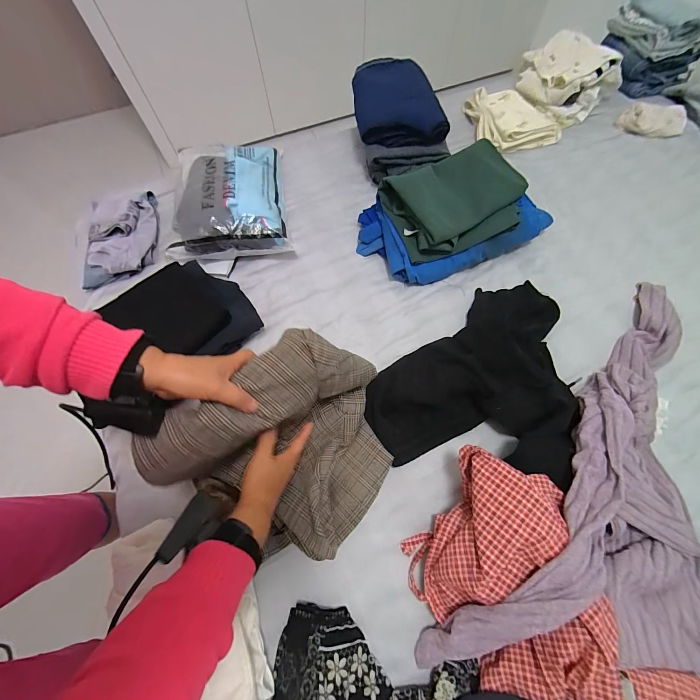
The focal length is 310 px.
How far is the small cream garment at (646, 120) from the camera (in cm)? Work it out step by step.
Endpoints: (617, 118), (686, 124)
Actual span ≈ 18.9 cm
Span in the image = sqrt((686 - 617)^2 + (124 - 118)^2) = 69 px
Distance from the camera = focal length * actual span / span in the image = 310 * 18.9 / 69 = 84.9 cm
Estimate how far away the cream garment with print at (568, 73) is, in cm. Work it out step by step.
Endpoints: (524, 53), (595, 108)
Actual span ≈ 24.1 cm
Span in the image = sqrt((595 - 524)^2 + (108 - 53)^2) = 90 px
Distance from the camera = focal length * actual span / span in the image = 310 * 24.1 / 90 = 83.0 cm
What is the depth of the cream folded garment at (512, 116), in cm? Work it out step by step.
Endpoints: (474, 90), (550, 145)
Actual span ≈ 25.2 cm
Span in the image = sqrt((550 - 474)^2 + (145 - 90)^2) = 94 px
Distance from the camera = focal length * actual span / span in the image = 310 * 25.2 / 94 = 83.1 cm
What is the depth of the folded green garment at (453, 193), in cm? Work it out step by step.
Endpoints: (395, 227), (522, 175)
Actual span ≈ 28.2 cm
Span in the image = sqrt((522 - 395)^2 + (227 - 175)^2) = 137 px
Distance from the camera = focal length * actual span / span in the image = 310 * 28.2 / 137 = 63.8 cm
